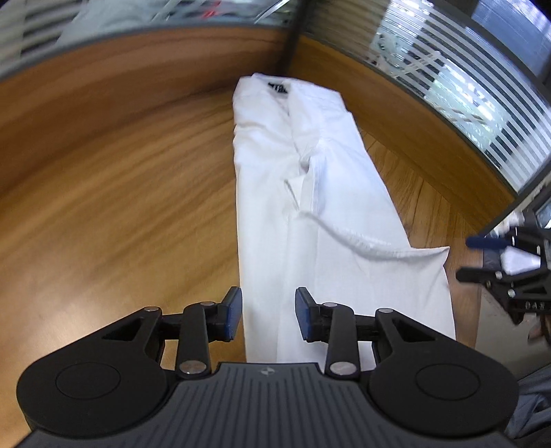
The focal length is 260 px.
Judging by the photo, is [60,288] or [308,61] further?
[308,61]

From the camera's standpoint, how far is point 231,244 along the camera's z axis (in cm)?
26.1

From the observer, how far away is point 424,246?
1.165ft

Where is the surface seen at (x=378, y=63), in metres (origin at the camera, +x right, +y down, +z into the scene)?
(0.215, -0.339, 0.407)

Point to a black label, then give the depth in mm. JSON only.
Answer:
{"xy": [278, 88], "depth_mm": 412}

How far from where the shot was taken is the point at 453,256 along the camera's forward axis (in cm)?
37.3

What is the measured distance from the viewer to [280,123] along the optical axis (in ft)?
1.117

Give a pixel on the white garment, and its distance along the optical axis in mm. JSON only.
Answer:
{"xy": [310, 213], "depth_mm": 249}

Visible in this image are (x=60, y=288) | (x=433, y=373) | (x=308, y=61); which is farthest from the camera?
(x=308, y=61)

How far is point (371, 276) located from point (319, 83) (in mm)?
438

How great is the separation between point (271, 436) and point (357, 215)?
0.857 feet

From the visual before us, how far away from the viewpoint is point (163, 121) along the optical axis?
34.7 cm

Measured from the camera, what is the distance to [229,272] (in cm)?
24.3

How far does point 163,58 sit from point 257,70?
0.780 ft

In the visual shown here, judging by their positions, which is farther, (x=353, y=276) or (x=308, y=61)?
(x=308, y=61)

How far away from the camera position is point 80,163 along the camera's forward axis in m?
0.257

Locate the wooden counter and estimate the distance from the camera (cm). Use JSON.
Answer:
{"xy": [120, 179], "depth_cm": 26.7}

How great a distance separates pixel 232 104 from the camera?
0.395 metres

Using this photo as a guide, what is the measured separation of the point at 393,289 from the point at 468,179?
38.2 cm

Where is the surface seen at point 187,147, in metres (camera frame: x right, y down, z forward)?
(-0.118, -0.116, 0.331)

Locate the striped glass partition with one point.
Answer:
(465,96)
